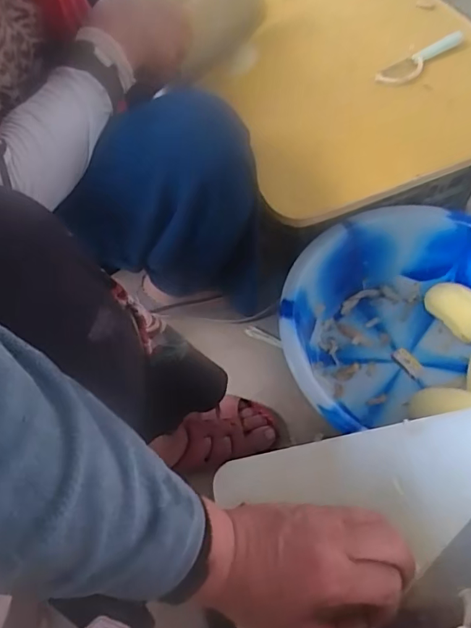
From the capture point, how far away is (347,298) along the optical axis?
2.494 feet

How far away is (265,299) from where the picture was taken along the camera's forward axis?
2.426 ft

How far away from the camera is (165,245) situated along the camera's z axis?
0.440m

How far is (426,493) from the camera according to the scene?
35.6 cm

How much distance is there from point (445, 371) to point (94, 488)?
60.2cm

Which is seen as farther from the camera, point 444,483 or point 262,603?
point 444,483

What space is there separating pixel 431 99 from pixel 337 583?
54.4cm

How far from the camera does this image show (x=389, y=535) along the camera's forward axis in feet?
0.996

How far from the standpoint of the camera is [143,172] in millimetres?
396

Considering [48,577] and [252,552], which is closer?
[48,577]

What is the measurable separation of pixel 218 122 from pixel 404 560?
32.5 cm

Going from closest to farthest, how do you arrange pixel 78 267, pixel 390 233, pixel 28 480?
pixel 28 480, pixel 78 267, pixel 390 233

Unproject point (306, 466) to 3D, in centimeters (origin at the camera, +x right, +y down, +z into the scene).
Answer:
(5.6, 12.0, 37.7)

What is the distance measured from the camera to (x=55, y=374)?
0.220 m

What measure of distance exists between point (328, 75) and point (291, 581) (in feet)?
1.937

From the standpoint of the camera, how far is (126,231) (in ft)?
1.461

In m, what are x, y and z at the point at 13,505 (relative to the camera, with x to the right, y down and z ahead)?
(-0.092, 0.079, 0.198)

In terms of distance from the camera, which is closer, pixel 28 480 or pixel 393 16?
pixel 28 480

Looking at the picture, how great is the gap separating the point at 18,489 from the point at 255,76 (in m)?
0.571

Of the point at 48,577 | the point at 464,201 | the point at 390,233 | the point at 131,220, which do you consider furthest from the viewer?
the point at 464,201

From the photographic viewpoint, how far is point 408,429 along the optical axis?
1.256 feet

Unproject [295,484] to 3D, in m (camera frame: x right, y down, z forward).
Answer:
(0.047, 0.132, 0.371)

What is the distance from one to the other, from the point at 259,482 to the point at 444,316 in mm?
472
